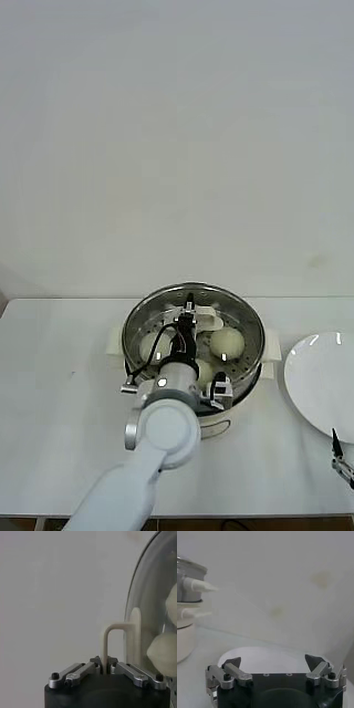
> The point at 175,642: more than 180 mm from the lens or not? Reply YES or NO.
YES
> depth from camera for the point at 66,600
approximately 491 mm
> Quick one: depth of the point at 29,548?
approximately 491 mm
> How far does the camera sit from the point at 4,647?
approximately 497 mm
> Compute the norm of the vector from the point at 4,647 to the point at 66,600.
approximately 239 mm
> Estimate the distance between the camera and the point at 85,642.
approximately 493 mm
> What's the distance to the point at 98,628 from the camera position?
approximately 492 mm
